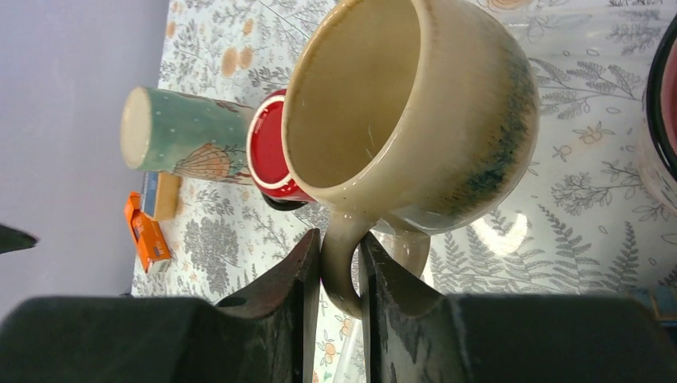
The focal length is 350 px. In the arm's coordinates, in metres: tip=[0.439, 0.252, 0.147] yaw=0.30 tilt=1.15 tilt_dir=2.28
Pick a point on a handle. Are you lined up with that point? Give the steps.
Handle: at (351, 225)
Where the gripper would land, going straight down: (463, 236)
Offset right in the image: about 0.019 m, ignoring height (the point only appears left of the landing spot because of the viewpoint)
Offset up in the image: about 0.005 m
Image right, in the arm's axes = (cos(yaw), sin(yaw)) = (cos(0.30), sin(0.30)) = (0.955, 0.296)
Image up, in the arm's axes = (-sin(yaw), cos(yaw)) = (-0.296, 0.955)
Move = offset right * image right + offset up * image up = 0.019 * (0.955, 0.296) + 0.005 * (-0.296, 0.955) = (0.017, 0.010) m
Goal = tip + move = (0.439, 0.252) + (0.017, 0.010) = (0.456, 0.262) m
Distance to move = sqrt(0.017^2 + 0.010^2) = 0.01972 m
Lined up (within 0.02 m)? 0.01972 < 0.02, so yes
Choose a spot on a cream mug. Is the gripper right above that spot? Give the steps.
Cream mug: at (409, 115)
Where the gripper would land, going straight down: (463, 236)
Offset right in the image: about 0.053 m, ignoring height (the point only appears left of the landing spot because of the viewpoint)
Offset up in the image: about 0.034 m
Image right, in the arm's axes = (cos(yaw), sin(yaw)) = (cos(0.30), sin(0.30)) = (0.955, 0.296)
Image up, in the arm's axes = (-sin(yaw), cos(yaw)) = (-0.296, 0.955)
Move = offset right * image right + offset up * image up = 0.053 * (0.955, 0.296) + 0.034 * (-0.296, 0.955) = (0.041, 0.048) m
Goal = tip + move = (0.439, 0.252) + (0.041, 0.048) = (0.480, 0.300) m
Distance to move = sqrt(0.041^2 + 0.048^2) = 0.063 m
Lined up (within 0.02 m)? 0.063 >= 0.02, so no
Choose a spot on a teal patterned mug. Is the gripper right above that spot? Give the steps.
Teal patterned mug: at (182, 129)
Where the gripper would land, going straight down: (463, 236)
Offset right in the image: about -0.196 m
Offset up in the image: about 0.094 m
Image right, in the arm's axes = (cos(yaw), sin(yaw)) = (cos(0.30), sin(0.30)) = (0.955, 0.296)
Image up, in the arm's axes = (-sin(yaw), cos(yaw)) = (-0.296, 0.955)
Move = offset right * image right + offset up * image up = -0.196 * (0.955, 0.296) + 0.094 * (-0.296, 0.955) = (-0.215, 0.032) m
Goal = tip + move = (0.439, 0.252) + (-0.215, 0.032) = (0.224, 0.284) m
Distance to move = sqrt((-0.215)^2 + 0.032^2) = 0.217 m
Lined up (within 0.02 m)? 0.217 >= 0.02, so no
